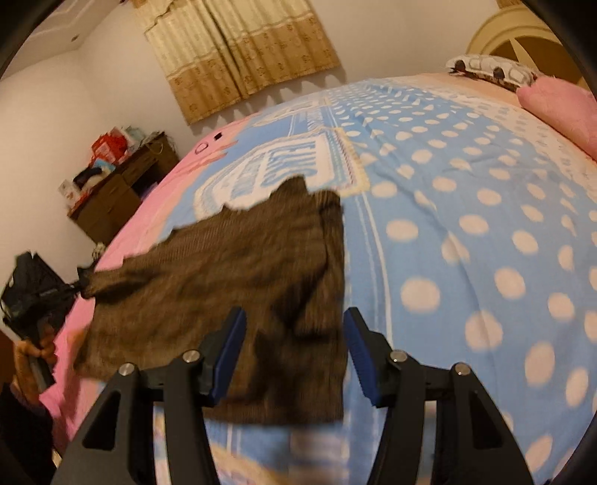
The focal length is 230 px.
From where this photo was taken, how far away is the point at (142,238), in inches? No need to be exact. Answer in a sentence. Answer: The distance between the lens and the point at (142,238) is 16 in.
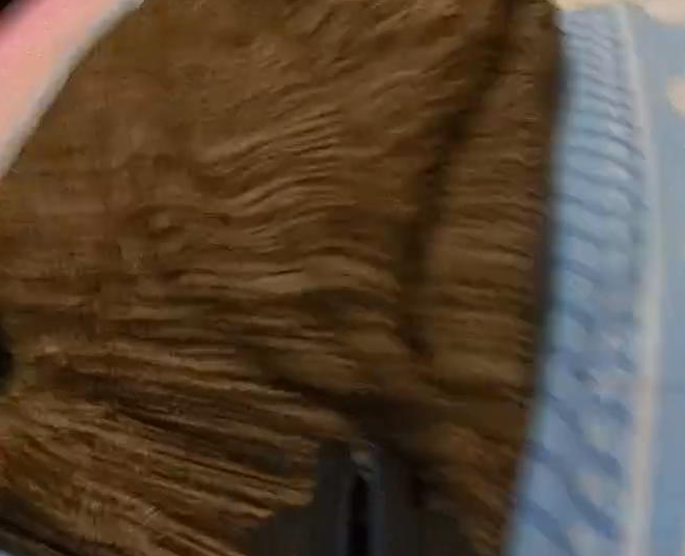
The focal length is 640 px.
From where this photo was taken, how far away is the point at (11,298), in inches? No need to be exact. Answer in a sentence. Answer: The distance between the lens and the point at (11,298) is 7 in.
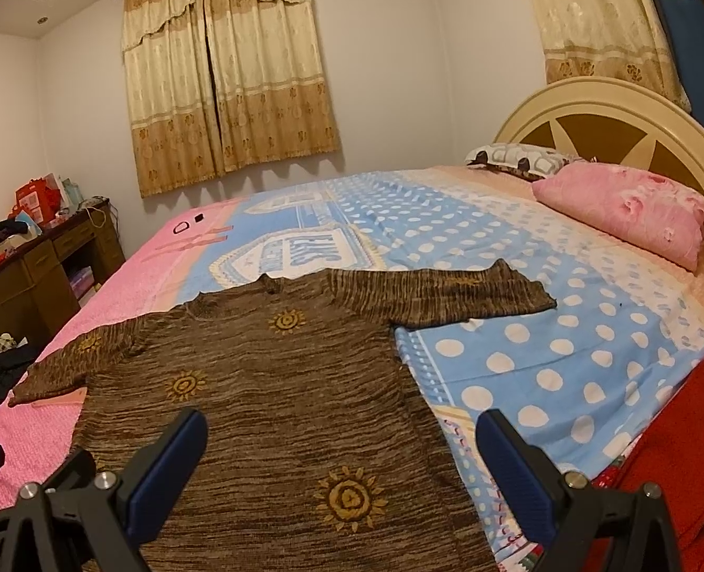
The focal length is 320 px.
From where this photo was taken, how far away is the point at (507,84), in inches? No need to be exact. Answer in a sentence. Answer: The distance between the lens and the point at (507,84) is 56 in.
